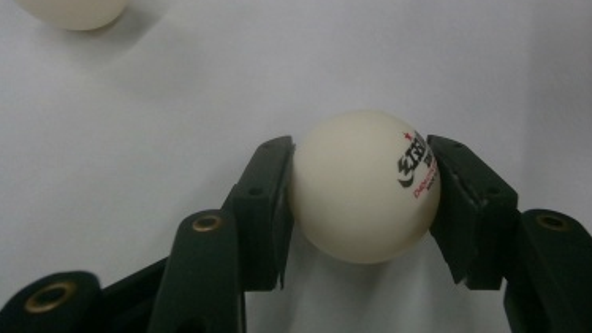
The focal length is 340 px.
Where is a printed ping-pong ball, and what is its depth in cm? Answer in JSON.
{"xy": [364, 189], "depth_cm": 6.3}
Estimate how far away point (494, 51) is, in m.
0.166
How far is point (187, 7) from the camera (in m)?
0.154
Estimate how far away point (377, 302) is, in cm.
9.9
